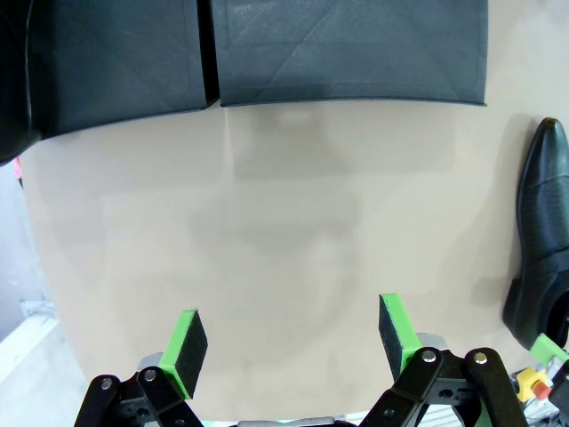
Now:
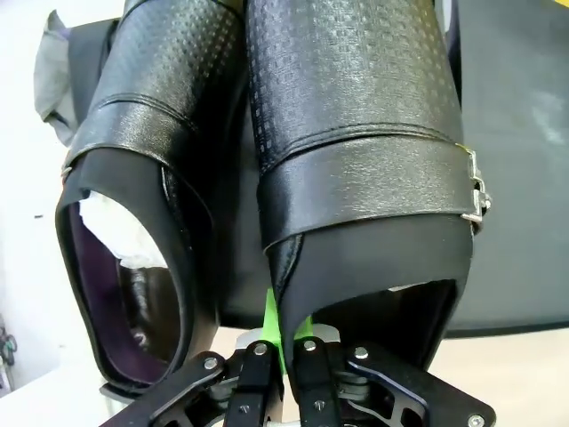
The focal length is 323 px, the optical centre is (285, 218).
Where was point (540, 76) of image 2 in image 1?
out of view
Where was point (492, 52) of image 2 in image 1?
out of view
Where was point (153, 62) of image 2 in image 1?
out of view
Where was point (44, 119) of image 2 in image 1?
out of view
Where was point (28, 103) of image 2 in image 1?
out of view
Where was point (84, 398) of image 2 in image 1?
[49, 343]
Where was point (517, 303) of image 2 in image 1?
[321, 69]
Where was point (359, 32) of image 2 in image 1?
out of view
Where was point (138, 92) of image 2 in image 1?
out of view
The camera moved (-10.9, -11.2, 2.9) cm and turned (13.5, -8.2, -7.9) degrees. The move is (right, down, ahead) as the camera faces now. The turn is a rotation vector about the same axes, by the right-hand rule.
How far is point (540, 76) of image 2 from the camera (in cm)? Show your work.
In image 1: out of view, so can't triangulate
Estimated depth ≈ 15.0 cm
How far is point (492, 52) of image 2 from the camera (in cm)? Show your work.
In image 1: out of view, so can't triangulate
Estimated depth ≈ 15.3 cm
